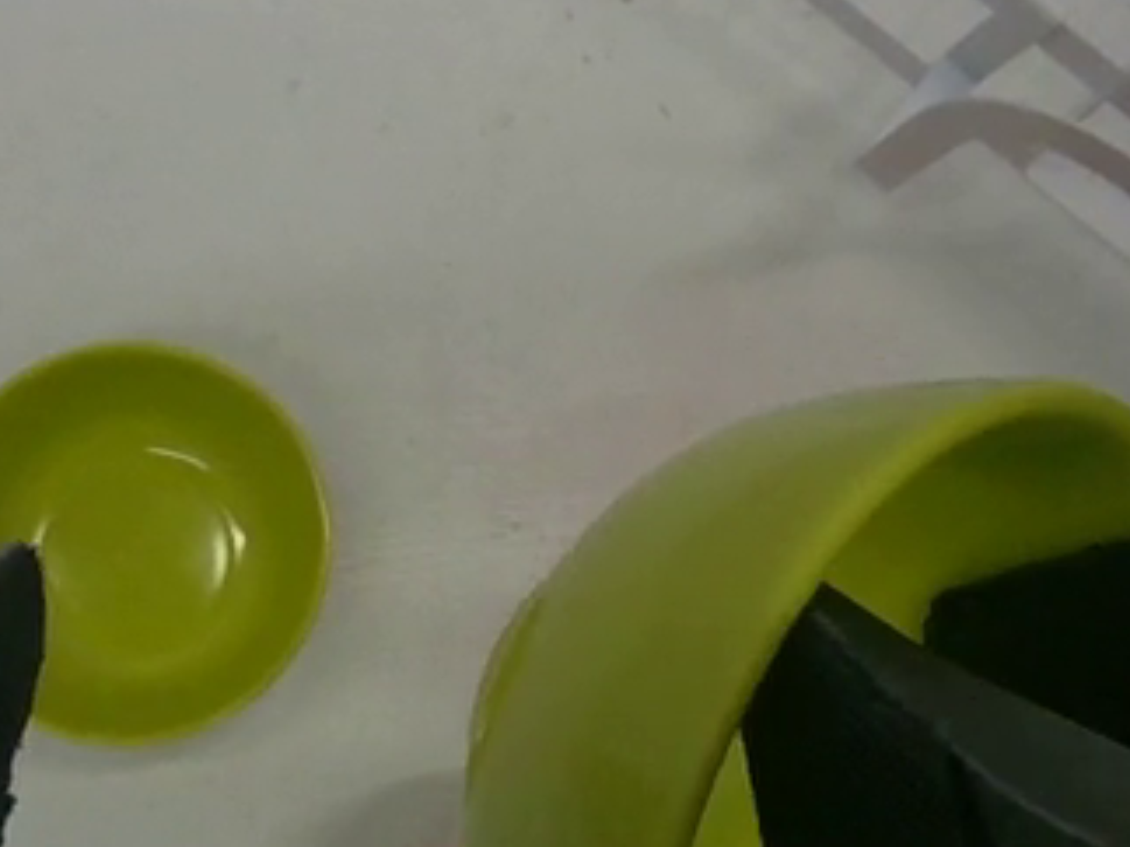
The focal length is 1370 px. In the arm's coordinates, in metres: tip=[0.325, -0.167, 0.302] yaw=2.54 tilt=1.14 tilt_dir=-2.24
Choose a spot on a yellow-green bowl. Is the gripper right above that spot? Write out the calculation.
Yellow-green bowl: pixel (162, 488)
Where the gripper would land: (270, 756)
Gap right in the picture: about -0.038 m
Gap up in the picture: about 0.080 m
Picture right, in the arm's axes = (cos(yaw), sin(yaw)) = (cos(2.54), sin(2.54)) = (-0.824, 0.566)
Picture up, in the arm's axes = (-sin(yaw), cos(yaw)) = (-0.566, -0.824)
Move = gap right * picture right + gap up * picture up = -0.038 * (-0.824, 0.566) + 0.080 * (-0.566, -0.824) = (-0.014, -0.087) m
Target = tip + move = (0.325, -0.167) + (-0.014, -0.087) = (0.311, -0.254) m
Length of the move = sqrt((-0.014)^2 + (-0.087)^2) = 0.088 m
Lined up (within 0.02 m)? 0.088 >= 0.02, so no
